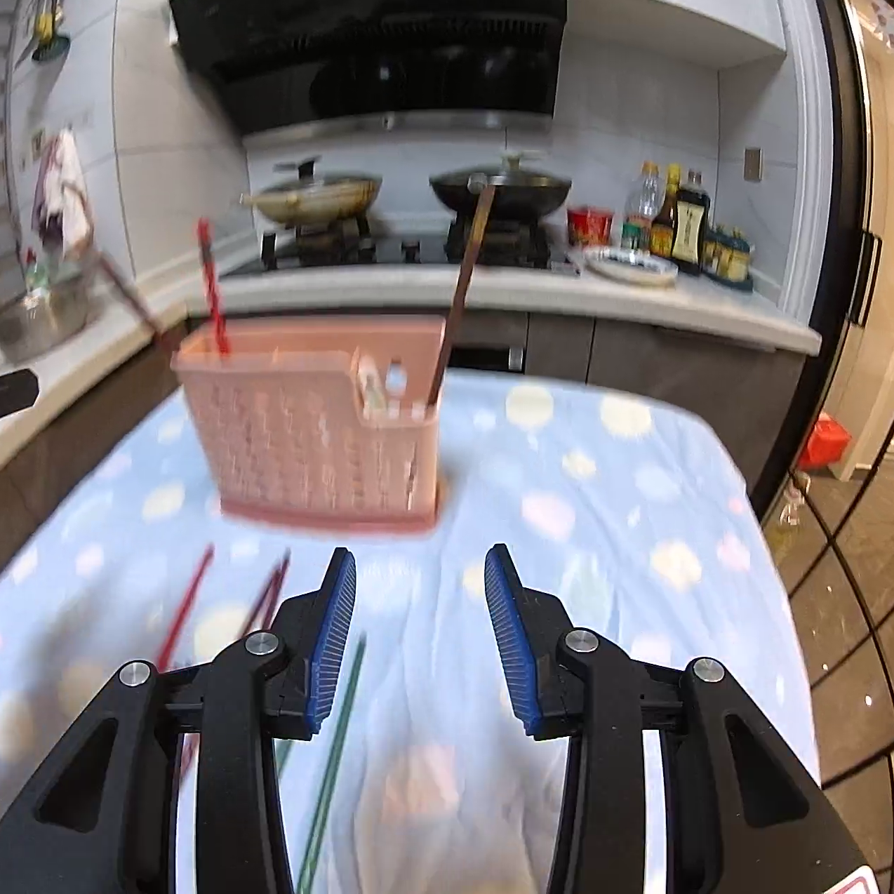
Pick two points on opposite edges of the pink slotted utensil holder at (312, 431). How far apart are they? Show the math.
Actual size ≈ 16.1 cm
Edges: (304, 526), (308, 318)
Size in the image = √((308 − 304)² + (526 − 318)²) = 208 px
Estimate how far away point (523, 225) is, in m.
0.870
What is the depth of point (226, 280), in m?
0.839
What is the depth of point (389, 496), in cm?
31.5
